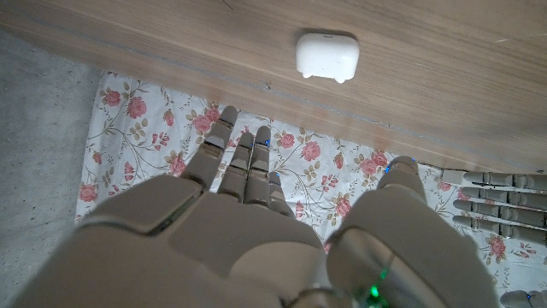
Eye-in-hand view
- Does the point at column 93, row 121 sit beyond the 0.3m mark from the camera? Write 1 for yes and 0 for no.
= 1
